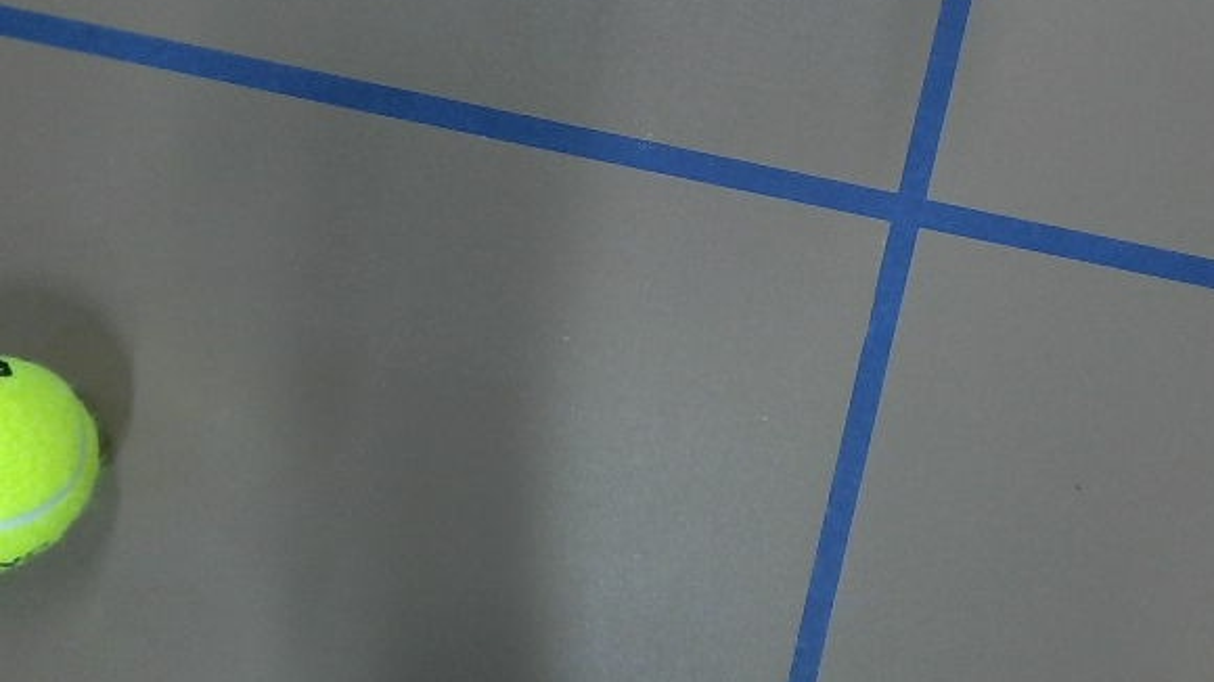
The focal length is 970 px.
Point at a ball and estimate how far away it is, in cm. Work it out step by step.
Position in the image: (49, 434)
Edge pixels: (50, 373), (50, 544)
Size in the image = 544 - 373 = 171 px
Real size ~ 5.2 cm
Distance = focal length * real size / size in the image = 970 * 5.2 / 171 = 29.5 cm
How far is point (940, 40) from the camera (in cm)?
33.5
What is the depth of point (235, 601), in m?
0.338
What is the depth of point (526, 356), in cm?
33.7
